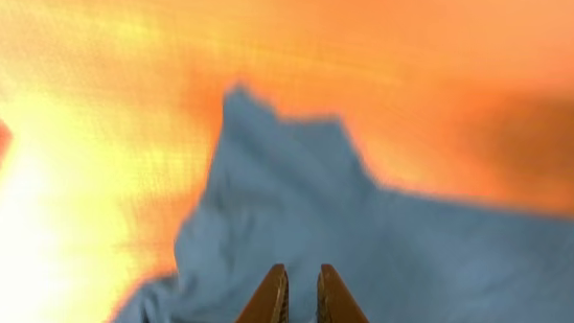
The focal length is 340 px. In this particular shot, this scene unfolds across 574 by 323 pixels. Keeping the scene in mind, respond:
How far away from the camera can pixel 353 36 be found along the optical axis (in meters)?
0.372

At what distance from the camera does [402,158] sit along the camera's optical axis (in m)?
0.420

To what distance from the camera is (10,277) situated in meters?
0.272

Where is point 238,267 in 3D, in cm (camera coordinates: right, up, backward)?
(-4.5, -10.1, -32.7)

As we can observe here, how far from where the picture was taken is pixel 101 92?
327 mm

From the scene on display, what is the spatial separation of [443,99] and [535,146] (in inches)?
7.34

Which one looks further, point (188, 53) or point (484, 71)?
point (484, 71)

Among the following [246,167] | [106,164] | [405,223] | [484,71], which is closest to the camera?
[106,164]

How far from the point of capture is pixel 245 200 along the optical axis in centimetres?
34.5

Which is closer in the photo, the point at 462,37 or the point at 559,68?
the point at 462,37

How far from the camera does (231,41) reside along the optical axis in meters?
0.383

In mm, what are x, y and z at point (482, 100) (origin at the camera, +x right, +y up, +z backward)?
(295, 92, -494)

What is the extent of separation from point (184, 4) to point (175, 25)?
3.2cm

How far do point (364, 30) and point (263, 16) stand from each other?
0.109m

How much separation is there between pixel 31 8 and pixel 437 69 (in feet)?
1.487

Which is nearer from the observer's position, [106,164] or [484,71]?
[106,164]

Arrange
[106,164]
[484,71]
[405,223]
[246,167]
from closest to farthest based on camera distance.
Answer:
1. [106,164]
2. [246,167]
3. [405,223]
4. [484,71]

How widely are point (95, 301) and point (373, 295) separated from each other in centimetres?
26.4

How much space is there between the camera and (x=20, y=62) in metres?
0.312

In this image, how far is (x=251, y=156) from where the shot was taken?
1.176ft

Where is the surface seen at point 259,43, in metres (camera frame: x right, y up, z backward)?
(-0.031, 0.135, -0.388)

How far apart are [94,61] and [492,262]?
1.691ft

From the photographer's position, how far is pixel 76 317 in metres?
0.279
